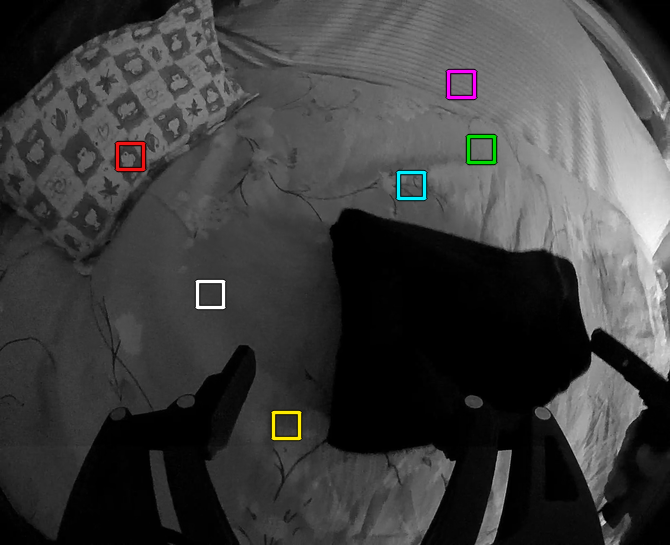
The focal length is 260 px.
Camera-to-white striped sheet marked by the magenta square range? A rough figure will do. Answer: approx. 310 mm
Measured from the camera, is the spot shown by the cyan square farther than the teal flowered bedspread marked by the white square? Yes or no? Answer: yes
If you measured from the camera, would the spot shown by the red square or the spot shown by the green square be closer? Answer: the spot shown by the red square
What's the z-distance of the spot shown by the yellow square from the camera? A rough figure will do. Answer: approx. 162 mm
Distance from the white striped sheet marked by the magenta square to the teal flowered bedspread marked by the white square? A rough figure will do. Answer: approx. 490 mm
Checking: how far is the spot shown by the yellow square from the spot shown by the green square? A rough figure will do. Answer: approx. 441 mm
